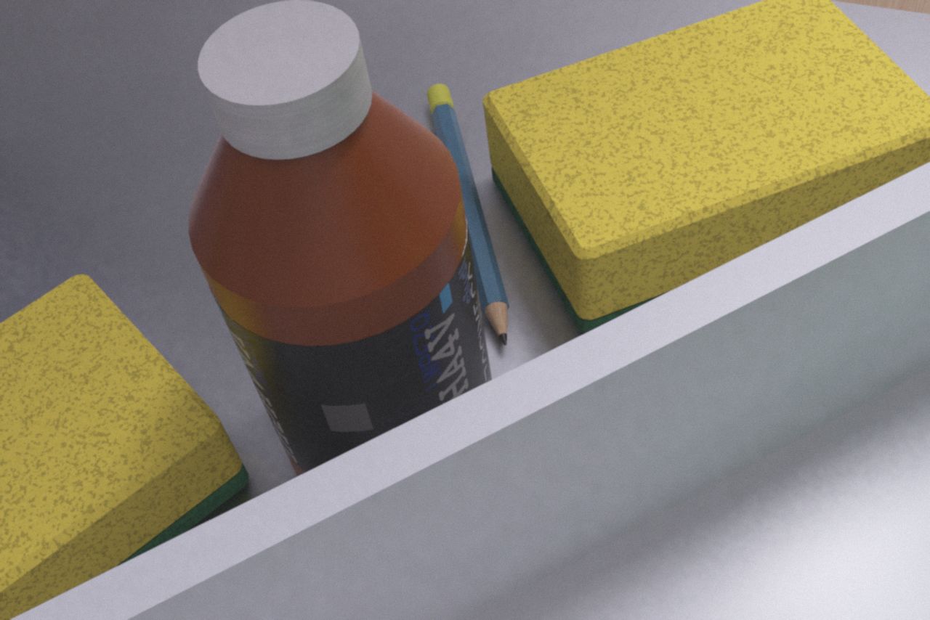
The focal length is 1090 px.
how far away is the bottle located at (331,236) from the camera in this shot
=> 20.7cm
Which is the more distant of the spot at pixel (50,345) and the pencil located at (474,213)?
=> the pencil located at (474,213)
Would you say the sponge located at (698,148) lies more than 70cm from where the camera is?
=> no
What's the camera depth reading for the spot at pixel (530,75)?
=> 38.3cm
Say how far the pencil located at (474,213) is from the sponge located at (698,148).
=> 7.2cm
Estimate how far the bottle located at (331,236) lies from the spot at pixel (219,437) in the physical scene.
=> 8.7cm
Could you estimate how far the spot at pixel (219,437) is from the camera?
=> 27.1cm
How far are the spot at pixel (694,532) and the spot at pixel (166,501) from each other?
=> 13.1cm
